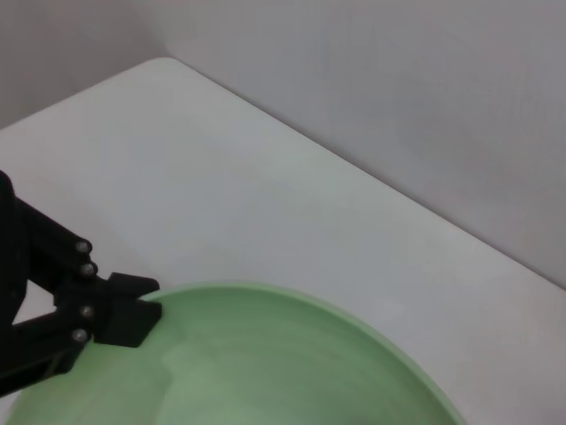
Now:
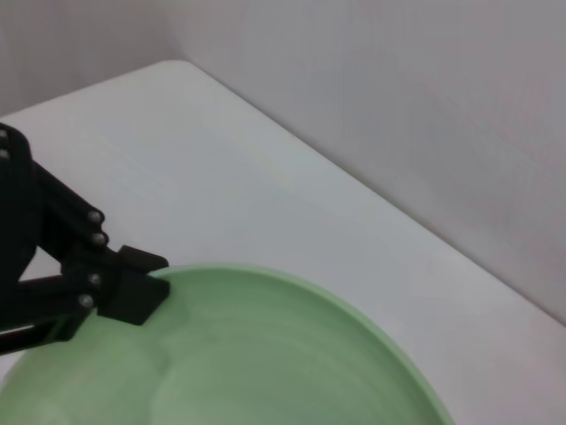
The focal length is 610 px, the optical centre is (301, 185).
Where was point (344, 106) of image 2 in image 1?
[330, 95]
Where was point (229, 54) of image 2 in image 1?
[212, 51]
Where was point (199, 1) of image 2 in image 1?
[176, 1]
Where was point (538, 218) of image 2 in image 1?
[530, 189]
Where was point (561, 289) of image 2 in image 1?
[559, 257]
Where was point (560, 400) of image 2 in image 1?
out of view
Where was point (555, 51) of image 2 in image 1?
[530, 25]
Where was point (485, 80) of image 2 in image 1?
[465, 59]
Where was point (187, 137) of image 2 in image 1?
[178, 138]
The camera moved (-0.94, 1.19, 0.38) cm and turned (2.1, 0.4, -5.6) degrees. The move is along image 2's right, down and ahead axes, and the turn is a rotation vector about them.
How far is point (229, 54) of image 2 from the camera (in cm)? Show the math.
Match in image 1: (212, 51)
Lens distortion: small
With the camera's turn undone = (212, 51) rotated by (-2.1, -0.4, 5.6) degrees = (221, 66)
Disparity in y = 66 - 54 = 12 px
Pixels from centre = 66 - 185 = -119 px
Depth = (focal length * move down - pixels from centre * move ahead) / disparity = (610 * 1.19 - (-119) * 0.38) / 12 = (725.9 - (-45.22)) / 12 = 771.12 / 12 = 64.3 cm
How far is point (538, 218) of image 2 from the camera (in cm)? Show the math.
Match in image 1: (530, 189)
Lens distortion: small
With the camera's turn undone = (530, 189) rotated by (-2.1, -0.4, 5.6) degrees = (523, 233)
Disparity in x = 523 - 538 = -15 px
Pixels from centre = 523 - 301 = 222 px
Depth = (focal length * move right - pixels from centre * move ahead) / disparity = (610 * (-0.94) - 222 * 0.38) / (-15) = (-573.4 - 84.36) / (-15) = -657.76 / (-15) = 43.9 cm
